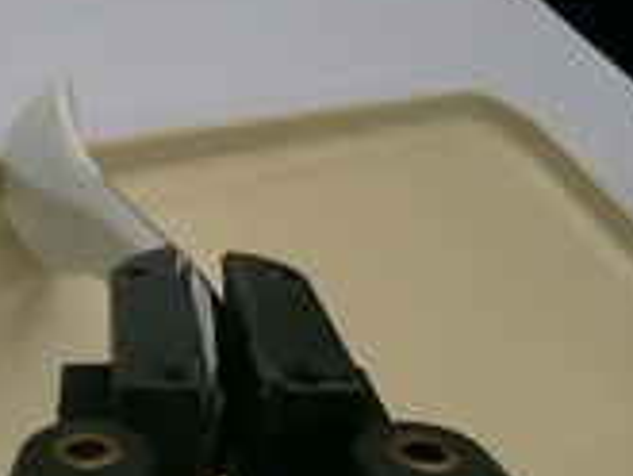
> Please tell me the depth of the spot at (450, 393) as seen from the camera.
(1) 10 in
(2) 20 in
(3) 5 in
1
> What is the depth value of the spot at (44, 404)?
(1) 10 in
(2) 7 in
(3) 16 in
2
> Estimate the distance from the camera to the spot at (469, 393).
(1) 10 in
(2) 17 in
1
> Please compute the straight-line distance between the spot at (258, 182) and the spot at (469, 393).
(1) 6 in
(2) 2 in
(3) 9 in
(4) 4 in
4
> Estimate the distance from the camera to the spot at (416, 197).
(1) 13 in
(2) 27 in
1
> Say how far the spot at (266, 163) is from the spot at (255, 13).
(1) 16 in
(2) 8 in
(3) 4 in
(4) 32 in
3
> How far is the spot at (258, 182) from where the picture was taken?
(1) 11 in
(2) 34 in
(3) 19 in
1
